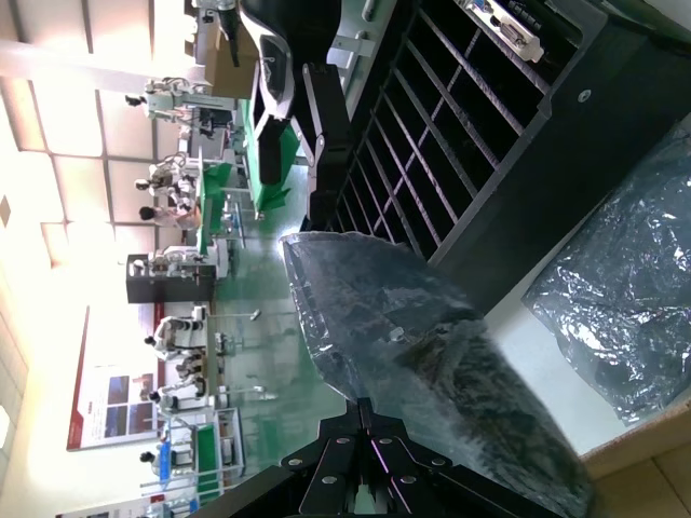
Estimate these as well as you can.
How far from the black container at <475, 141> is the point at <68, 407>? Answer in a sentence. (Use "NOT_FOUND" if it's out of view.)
A straight line from the point at <68, 407> to the black container at <475, 141> would be 28.8 feet long.
